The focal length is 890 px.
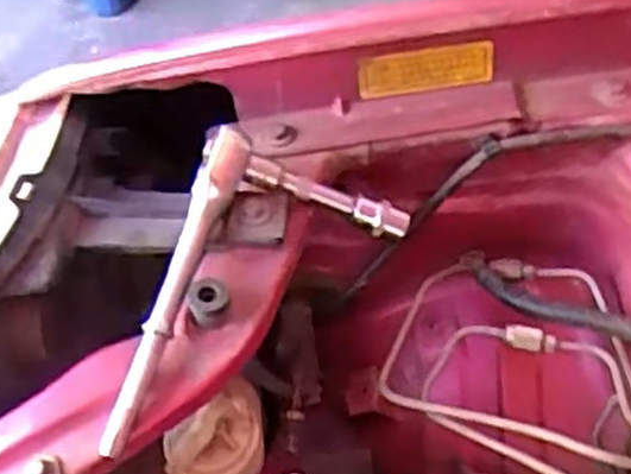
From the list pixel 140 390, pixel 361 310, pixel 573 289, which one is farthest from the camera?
pixel 361 310

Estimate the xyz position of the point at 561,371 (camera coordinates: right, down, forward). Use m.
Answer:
(0.162, 0.088, 0.573)

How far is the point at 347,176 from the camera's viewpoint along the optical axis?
1.689 feet

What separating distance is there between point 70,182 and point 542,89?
0.27 metres

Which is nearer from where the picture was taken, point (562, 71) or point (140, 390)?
point (140, 390)

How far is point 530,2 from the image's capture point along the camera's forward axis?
47.5 cm

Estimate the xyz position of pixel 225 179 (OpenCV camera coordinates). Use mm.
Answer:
(-46, -30, 464)

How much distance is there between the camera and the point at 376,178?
1.694 feet

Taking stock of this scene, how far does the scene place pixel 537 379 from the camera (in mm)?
581

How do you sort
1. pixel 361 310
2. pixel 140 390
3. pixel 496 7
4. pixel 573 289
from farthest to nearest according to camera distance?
pixel 361 310, pixel 573 289, pixel 496 7, pixel 140 390

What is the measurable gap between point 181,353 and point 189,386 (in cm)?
1.8

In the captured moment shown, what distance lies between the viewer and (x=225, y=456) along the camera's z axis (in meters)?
0.47

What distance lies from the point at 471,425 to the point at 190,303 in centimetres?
16.3

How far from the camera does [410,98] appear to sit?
51.3cm

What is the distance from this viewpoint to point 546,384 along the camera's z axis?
0.58 metres

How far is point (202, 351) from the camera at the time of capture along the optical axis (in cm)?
44.0

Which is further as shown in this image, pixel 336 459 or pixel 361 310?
pixel 361 310

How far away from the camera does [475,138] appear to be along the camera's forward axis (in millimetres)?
502

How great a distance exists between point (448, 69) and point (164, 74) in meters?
0.16

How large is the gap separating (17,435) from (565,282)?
322 mm

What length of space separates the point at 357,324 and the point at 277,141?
0.606 ft

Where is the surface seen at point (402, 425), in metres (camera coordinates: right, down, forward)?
(0.060, 0.130, 0.605)

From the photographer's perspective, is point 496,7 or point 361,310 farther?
point 361,310
